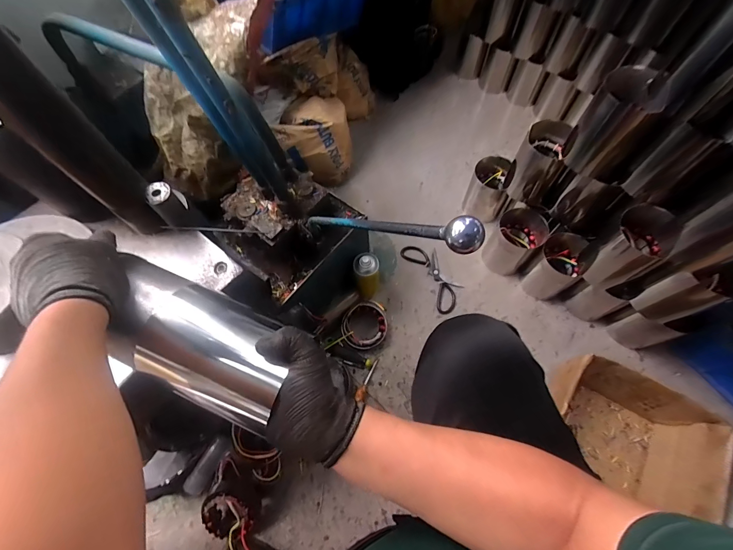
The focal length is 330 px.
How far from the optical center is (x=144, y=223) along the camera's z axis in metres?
0.515

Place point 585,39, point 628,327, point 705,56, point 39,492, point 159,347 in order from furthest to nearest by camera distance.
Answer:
point 585,39
point 628,327
point 705,56
point 159,347
point 39,492

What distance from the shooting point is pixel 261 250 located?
71.1 cm

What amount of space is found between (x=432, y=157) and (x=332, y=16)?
0.504 metres

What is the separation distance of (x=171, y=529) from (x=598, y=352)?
109.1 centimetres

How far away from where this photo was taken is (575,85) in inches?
42.00

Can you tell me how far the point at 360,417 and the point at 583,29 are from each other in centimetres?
121.4

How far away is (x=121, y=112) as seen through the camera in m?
0.715

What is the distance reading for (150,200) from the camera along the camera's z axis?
472 millimetres

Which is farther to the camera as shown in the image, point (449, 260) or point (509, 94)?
point (509, 94)

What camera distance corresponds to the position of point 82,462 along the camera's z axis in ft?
0.617

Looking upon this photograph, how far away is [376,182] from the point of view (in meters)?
1.110

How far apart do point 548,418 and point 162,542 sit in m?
0.828

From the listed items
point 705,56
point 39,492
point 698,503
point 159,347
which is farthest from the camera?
point 698,503

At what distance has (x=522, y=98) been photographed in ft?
4.030

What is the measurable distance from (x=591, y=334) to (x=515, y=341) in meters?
0.623

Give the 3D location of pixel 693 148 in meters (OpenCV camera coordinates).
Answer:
(0.556, -0.216, 0.568)

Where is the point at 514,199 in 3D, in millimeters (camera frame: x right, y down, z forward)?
(398, -202, 898)

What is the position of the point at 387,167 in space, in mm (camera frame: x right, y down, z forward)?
(71, -363, 1131)

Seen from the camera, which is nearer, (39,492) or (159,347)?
(39,492)

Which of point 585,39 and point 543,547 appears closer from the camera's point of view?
point 543,547

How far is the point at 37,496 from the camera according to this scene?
0.540 feet

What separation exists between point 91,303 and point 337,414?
245mm
